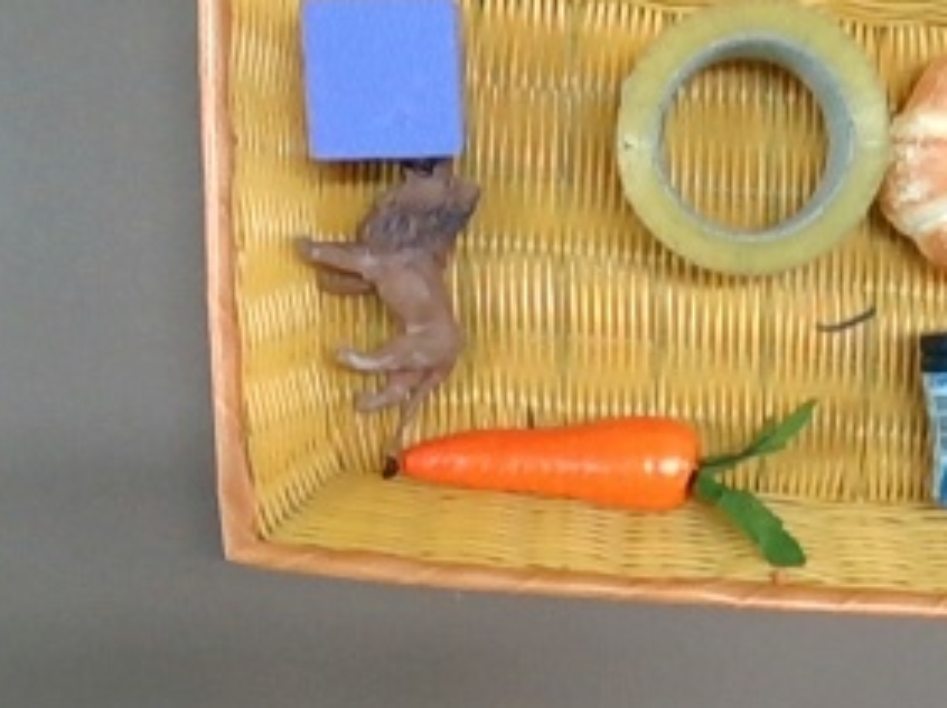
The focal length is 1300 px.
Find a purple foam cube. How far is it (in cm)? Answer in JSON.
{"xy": [384, 55], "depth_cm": 50.9}
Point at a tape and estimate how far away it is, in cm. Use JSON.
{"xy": [787, 38], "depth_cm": 52.6}
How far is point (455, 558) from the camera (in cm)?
55.6
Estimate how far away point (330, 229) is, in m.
0.572
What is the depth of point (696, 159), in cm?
57.7
